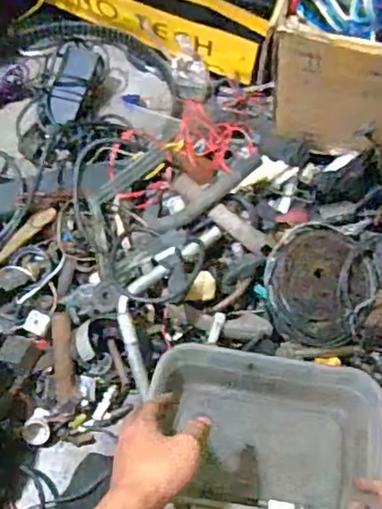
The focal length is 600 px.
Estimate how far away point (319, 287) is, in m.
0.68
